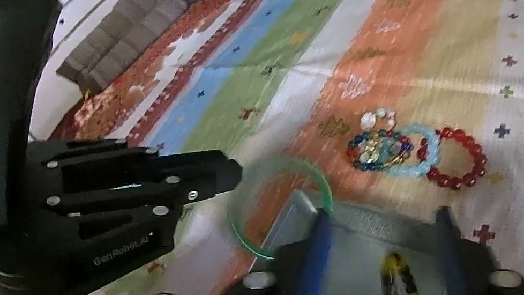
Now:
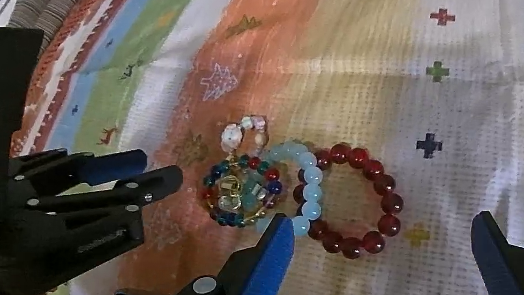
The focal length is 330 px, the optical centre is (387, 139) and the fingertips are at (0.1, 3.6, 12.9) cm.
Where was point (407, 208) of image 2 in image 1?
[489, 163]
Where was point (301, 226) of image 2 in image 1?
[422, 171]
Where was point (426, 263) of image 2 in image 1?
[500, 193]
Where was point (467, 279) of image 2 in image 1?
out of view
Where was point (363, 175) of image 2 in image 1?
[462, 145]
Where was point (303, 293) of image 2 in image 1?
[421, 211]
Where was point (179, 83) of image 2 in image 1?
[320, 84]
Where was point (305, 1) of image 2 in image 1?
[416, 42]
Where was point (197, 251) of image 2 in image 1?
[339, 188]
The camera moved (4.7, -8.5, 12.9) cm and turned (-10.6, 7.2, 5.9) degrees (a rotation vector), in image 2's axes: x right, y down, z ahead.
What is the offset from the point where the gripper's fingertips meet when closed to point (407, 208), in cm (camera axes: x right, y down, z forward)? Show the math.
Match in image 1: (489, 163)
Lens distortion: small
Without the rotation = (489, 163) rotated by (10.6, -7.2, -5.9) degrees = (444, 94)
Parallax in y = 94 - 208 = -114 px
Pixels from centre = 94 - 139 = -45 px
Depth = (focal length * move down - pixels from centre * move ahead) / parallax = (330 * (-8.5) - (-45) * 12.9) / (-114) = (-2805 - (-580.5)) / (-114) = -2224.5 / (-114) = 19.5 cm
Right of the camera = (x - centre x) * depth / focal length = (407 - 387) * 19.5 / 330 = 1.2 cm
Down from the camera = (y - centre y) * depth / focal length = (208 - 139) * 19.5 / 330 = 4.1 cm
From the fingertips = (right, down, depth) - fingertips = (1.2, 4.1, 19.5) - (0.1, 3.6, 12.9) = (1.1, 0.5, 6.6) cm
Between the fingers? no
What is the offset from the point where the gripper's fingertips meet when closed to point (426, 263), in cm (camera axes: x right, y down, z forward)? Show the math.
Match in image 1: (500, 193)
Lens distortion: small
Without the rotation = (500, 193) rotated by (10.6, -7.2, -5.9) degrees = (456, 121)
Parallax in y = 121 - 263 = -142 px
Pixels from centre = 121 - 139 = -18 px
Depth = (focal length * move down - pixels from centre * move ahead) / parallax = (330 * (-8.5) - (-18) * 12.9) / (-142) = (-2805 - (-232.2)) / (-142) = -2572.8 / (-142) = 18.1 cm
Right of the camera ~ 2.2 cm
Down from the camera ~ 7.1 cm
From the fingertips = (right, down, depth) - fingertips = (2.2, 7.1, 18.1) - (0.1, 3.6, 12.9) = (2.1, 3.5, 5.2) cm
Between the fingers? no
